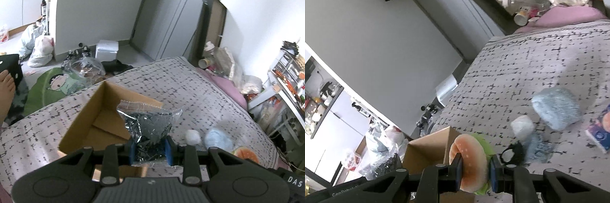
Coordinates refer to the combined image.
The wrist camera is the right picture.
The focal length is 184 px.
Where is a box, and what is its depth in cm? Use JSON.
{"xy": [429, 150], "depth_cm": 44.3}
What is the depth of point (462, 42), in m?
1.579
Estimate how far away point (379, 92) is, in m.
1.236
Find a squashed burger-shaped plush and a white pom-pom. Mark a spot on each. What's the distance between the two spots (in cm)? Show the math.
Squashed burger-shaped plush: pixel (470, 165), depth ≈ 12.4 cm
White pom-pom: pixel (522, 125), depth ≈ 34.6 cm
Difference across the image ≈ 9.4 cm
Depth difference = 34.6 - 12.4 = 22.2 cm
Total distance = sqrt(difference across the image^2 + depth difference^2) = sqrt(9.4^2 + 22.2^2) = 24.1 cm
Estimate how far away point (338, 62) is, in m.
0.978
